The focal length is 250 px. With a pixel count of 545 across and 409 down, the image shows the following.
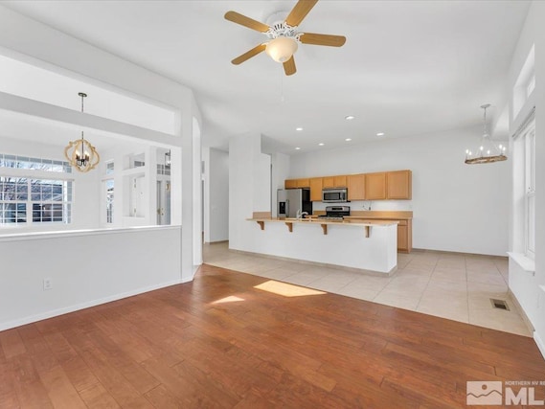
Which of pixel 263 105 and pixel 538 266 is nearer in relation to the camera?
pixel 538 266

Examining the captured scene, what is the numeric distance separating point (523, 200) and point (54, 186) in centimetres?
1030

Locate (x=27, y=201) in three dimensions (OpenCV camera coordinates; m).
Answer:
(-6.70, -0.08, 6.45)

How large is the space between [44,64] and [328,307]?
4159mm

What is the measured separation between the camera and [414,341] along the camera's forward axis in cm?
233

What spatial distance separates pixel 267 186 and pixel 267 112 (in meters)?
2.15

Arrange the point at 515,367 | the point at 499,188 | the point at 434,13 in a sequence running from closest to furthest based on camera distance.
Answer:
the point at 515,367, the point at 434,13, the point at 499,188

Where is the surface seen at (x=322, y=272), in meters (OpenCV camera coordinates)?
(0.90, 1.25, 4.65)

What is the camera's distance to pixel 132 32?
8.61 ft

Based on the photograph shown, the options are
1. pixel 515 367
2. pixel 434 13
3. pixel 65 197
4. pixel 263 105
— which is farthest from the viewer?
pixel 65 197

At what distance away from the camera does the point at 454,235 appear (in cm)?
635

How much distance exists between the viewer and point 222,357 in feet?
6.53

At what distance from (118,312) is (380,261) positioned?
13.0ft

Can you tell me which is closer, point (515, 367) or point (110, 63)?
point (515, 367)

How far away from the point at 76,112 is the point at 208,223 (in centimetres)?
538

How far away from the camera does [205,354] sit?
2.03 meters

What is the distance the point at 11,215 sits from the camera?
6231 millimetres

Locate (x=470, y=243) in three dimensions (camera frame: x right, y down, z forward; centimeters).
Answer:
(467, 93, 619)

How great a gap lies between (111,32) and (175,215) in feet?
8.05

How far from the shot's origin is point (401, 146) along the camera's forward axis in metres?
6.99

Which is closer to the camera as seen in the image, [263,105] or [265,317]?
[265,317]

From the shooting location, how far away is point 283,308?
9.78 ft

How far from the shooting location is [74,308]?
2.76 metres
